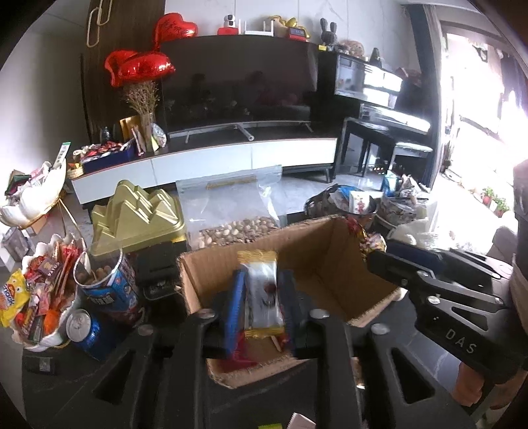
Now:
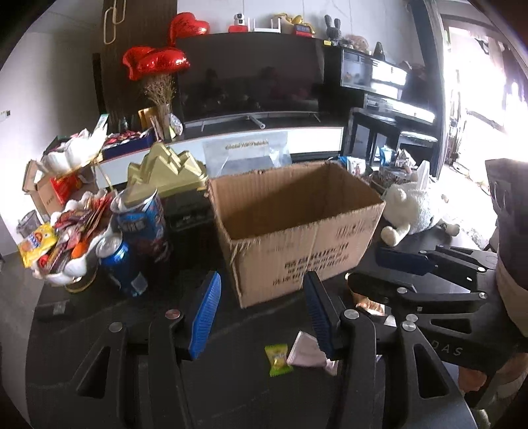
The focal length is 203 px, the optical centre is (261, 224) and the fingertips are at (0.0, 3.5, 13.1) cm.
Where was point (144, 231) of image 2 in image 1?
[114, 304]
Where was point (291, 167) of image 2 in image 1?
[288, 226]
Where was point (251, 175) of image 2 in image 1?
[236, 244]
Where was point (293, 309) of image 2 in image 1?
[286, 387]
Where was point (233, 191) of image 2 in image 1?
[214, 264]
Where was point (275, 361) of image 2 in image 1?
out of view
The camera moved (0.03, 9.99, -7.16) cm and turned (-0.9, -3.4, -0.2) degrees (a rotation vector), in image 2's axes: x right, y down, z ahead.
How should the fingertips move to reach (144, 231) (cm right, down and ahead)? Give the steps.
Match in image 1: (114, 304)
Lens distortion: too large to triangulate
Depth ≈ 30.8 cm
Right of the camera ≈ -20.1 cm
Down from the camera ≈ 1.2 cm
Offset = (right, down, depth) - fingertips = (-20.1, 1.2, 30.8) - (0.0, 3.5, 13.1) = (-20.1, -2.3, 17.7) cm
If I closed now, would that point be between the fingertips? no
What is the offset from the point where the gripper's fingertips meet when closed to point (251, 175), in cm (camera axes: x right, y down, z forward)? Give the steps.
Match in image 1: (236, 244)
Lens distortion: small
Without the rotation = (236, 244) rotated by (0.9, 3.4, 0.2) degrees = (248, 241)
Shift in y = 241 - 175 = 66 px
Pixels from centre = 241 - 224 = 17 px
Depth = (focal length * move down - pixels from centre * move ahead) / shift = (203 * 9.99 - 17 * (-7.16)) / 66 = (2027.97 - (-121.72)) / 66 = 2149.69 / 66 = 32.6 cm
Right of the camera ≈ -1.6 cm
Down from the camera ≈ -8.1 cm
Offset = (right, down, depth) - fingertips = (-1.6, -8.1, 32.6) - (0.0, 3.5, 13.1) = (-1.6, -11.6, 19.5) cm
If I closed now, would that point be between the fingertips? no
